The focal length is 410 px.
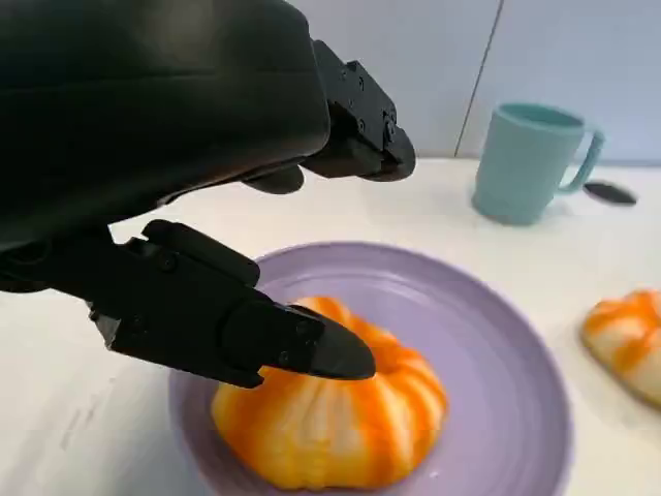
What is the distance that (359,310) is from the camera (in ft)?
0.832

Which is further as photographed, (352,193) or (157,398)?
(352,193)

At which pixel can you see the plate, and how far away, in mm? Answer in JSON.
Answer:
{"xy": [496, 362], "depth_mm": 230}

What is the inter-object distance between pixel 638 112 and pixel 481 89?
0.196 m

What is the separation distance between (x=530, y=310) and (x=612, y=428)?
0.086 meters

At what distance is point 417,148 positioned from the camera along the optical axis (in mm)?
477

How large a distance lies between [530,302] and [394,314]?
0.105 meters

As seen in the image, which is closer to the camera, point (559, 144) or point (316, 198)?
point (559, 144)

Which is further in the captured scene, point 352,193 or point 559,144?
point 352,193

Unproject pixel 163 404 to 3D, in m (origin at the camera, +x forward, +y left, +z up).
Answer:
(0.198, 0.084, -0.076)

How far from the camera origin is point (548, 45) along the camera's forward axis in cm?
41.1

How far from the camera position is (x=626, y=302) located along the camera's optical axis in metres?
0.258

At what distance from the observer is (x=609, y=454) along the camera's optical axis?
199 mm

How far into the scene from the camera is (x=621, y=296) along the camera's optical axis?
0.299 meters

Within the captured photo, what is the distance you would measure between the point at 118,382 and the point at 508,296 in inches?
9.88

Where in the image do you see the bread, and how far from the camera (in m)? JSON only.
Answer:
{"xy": [341, 424], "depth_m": 0.159}

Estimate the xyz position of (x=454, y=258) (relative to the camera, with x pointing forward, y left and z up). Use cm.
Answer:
(32.1, -9.3, -0.7)

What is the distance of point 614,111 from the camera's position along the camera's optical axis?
0.461 metres

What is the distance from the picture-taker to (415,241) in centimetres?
33.5
